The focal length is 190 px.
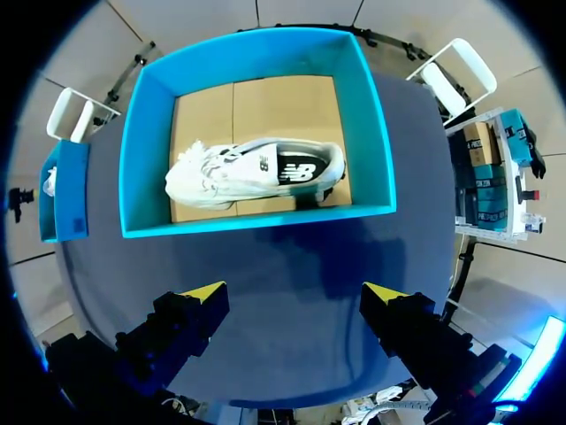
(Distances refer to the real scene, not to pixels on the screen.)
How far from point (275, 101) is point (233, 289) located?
381mm

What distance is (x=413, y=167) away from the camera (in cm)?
34.3

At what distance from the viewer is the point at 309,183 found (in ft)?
0.748

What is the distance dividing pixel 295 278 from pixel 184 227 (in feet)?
0.744

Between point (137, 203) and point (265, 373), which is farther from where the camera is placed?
point (265, 373)

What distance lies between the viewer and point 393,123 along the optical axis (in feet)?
1.096

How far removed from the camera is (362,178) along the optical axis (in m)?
0.276

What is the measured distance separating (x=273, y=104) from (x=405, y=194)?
327 mm

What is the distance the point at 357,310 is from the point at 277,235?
24.0cm

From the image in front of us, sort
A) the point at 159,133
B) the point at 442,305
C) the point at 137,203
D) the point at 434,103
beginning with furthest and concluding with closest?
the point at 442,305, the point at 434,103, the point at 159,133, the point at 137,203

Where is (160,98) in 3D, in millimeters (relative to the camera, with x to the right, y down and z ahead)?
(-268, -238, 240)

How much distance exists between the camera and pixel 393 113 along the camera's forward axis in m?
0.333

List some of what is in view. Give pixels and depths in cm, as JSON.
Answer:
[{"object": "white sneaker", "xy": [239, 172], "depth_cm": 22.4}]

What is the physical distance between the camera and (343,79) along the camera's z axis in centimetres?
26.3

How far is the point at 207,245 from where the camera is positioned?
1.073 ft

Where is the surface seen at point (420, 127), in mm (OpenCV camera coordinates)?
(305, -219, 338)

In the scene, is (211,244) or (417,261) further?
(417,261)

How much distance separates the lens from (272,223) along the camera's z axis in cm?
19.3
